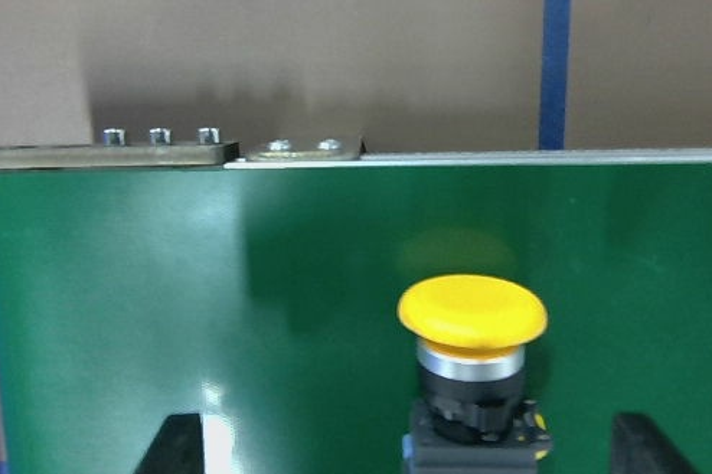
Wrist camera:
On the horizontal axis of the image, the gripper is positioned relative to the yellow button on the left.
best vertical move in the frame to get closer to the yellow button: up
